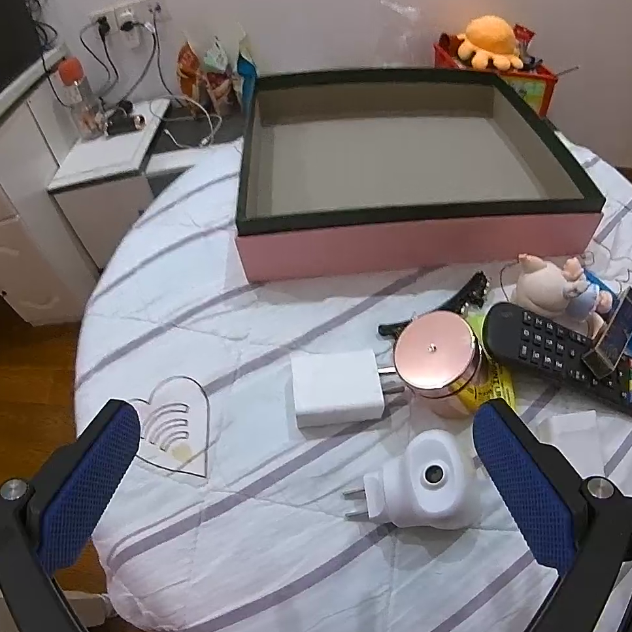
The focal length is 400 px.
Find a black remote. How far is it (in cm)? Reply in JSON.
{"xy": [521, 338], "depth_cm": 21.7}
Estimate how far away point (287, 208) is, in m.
0.335
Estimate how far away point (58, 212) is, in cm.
98.9
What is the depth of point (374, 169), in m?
0.361
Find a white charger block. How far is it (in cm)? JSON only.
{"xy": [336, 388], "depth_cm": 21.8}
